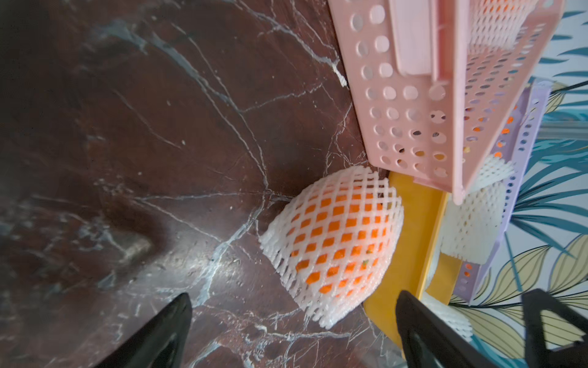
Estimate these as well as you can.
Operator: How distant is the netted orange @ x=337, y=242 from the gripper fingertips?
1) 2.2 cm
2) 3.9 cm
3) 12.2 cm
4) 6.9 cm
Robot: 2
